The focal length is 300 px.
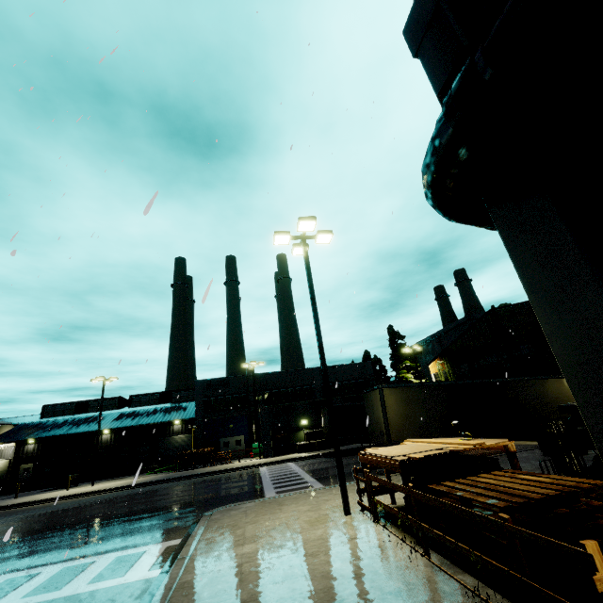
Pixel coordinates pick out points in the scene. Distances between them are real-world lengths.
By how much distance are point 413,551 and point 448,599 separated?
177 centimetres

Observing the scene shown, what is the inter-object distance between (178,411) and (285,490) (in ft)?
107

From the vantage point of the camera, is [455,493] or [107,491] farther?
[107,491]

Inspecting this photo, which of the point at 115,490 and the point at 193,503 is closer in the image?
the point at 193,503

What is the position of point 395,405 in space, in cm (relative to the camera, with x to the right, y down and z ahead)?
(474, 526, 1524)

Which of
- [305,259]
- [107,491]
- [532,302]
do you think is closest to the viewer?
[532,302]

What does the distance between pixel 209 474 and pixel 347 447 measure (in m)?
13.3

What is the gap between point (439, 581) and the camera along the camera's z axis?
4852 millimetres

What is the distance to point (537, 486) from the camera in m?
5.00

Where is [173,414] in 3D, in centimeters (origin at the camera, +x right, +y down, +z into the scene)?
(-1755, 1547, 4144)

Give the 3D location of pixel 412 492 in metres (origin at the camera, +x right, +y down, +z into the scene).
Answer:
(2.19, 3.78, 5.98)

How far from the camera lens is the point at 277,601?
496 centimetres

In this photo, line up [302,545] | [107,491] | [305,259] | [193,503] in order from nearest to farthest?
[302,545], [305,259], [193,503], [107,491]

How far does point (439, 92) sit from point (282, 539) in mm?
10959

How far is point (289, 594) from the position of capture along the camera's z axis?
16.7 feet

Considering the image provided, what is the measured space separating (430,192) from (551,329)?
295 centimetres

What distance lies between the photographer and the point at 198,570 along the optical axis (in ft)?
21.6

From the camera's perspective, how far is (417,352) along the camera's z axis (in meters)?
65.8

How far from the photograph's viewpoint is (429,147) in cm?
502

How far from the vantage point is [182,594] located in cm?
566

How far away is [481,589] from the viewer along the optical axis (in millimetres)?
4504

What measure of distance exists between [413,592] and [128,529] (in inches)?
481

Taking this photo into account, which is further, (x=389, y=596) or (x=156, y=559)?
(x=156, y=559)
